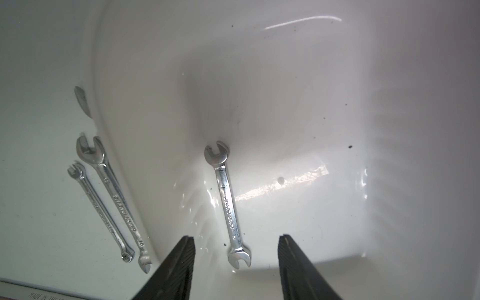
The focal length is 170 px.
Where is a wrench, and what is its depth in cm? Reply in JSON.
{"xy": [226, 199], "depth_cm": 15.3}
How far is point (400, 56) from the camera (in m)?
0.11
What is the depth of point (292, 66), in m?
0.12
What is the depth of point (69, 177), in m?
0.17
